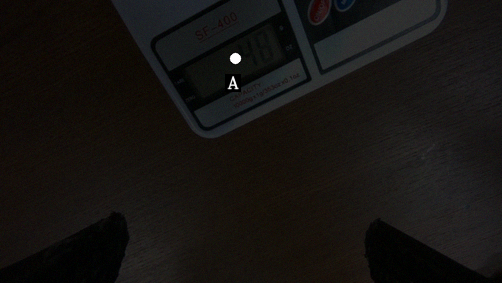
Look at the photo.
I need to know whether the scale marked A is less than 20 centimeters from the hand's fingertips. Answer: Yes.
